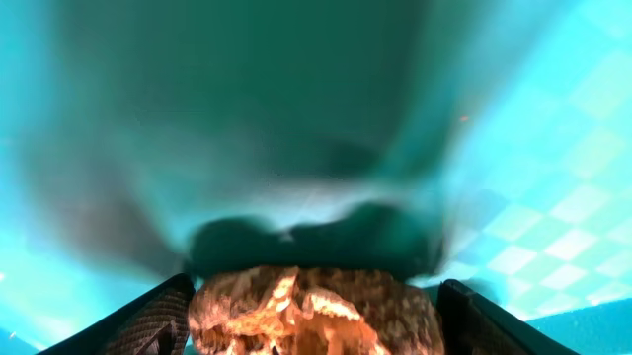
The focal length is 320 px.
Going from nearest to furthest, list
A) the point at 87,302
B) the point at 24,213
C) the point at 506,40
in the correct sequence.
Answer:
1. the point at 506,40
2. the point at 24,213
3. the point at 87,302

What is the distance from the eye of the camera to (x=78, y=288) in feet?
0.319

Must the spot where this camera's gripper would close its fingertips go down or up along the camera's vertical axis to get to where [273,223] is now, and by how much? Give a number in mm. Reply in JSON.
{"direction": "up", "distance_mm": 22}

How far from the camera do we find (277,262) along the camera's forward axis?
9.2 centimetres

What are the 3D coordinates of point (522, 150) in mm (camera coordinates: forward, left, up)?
(73, -47, 7)

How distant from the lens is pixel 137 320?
0.067m

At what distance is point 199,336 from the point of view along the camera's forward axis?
0.276ft

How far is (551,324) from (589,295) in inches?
0.67

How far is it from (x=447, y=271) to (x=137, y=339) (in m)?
0.084

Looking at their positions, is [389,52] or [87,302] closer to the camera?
[389,52]

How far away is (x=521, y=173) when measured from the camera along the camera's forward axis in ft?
0.253

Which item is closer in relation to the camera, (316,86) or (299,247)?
(316,86)

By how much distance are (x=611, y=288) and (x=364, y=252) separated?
0.295ft

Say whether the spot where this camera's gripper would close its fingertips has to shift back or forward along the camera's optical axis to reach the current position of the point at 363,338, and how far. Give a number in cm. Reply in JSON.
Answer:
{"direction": "back", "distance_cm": 1.8}

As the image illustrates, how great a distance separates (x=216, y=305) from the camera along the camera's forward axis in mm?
82

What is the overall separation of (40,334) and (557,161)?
6.59 inches

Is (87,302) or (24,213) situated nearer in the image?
(24,213)

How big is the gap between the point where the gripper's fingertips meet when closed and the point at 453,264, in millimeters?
43

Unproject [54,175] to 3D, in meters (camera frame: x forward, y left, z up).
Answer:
(0.073, 0.060, 0.001)

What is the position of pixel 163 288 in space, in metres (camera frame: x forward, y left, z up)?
(0.080, 0.039, -0.028)

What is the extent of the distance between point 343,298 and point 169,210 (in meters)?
0.049

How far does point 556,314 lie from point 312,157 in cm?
11.4

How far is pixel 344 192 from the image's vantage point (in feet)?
0.258

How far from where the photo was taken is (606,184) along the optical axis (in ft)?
0.265

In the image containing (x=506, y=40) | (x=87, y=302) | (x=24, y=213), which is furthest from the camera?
(x=87, y=302)

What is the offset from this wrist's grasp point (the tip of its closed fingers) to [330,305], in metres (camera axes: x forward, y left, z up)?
(-0.015, -0.004, 0.002)

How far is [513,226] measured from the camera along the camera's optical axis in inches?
3.45
